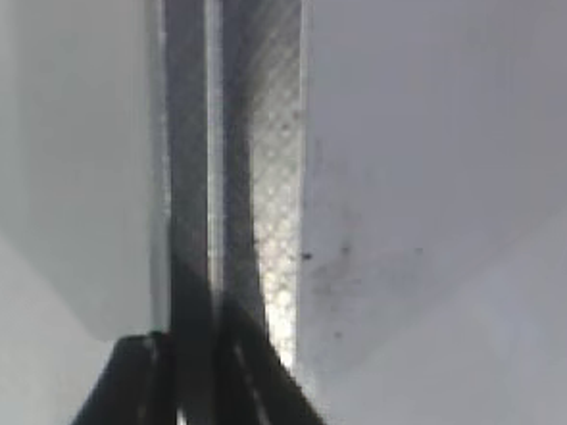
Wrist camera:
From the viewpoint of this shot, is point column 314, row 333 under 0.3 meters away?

Yes

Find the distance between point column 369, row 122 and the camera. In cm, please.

11.2

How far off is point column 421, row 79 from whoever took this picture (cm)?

11.0

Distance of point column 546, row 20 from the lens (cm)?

11.0

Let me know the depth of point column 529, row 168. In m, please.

0.119

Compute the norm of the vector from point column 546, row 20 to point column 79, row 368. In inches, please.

3.0

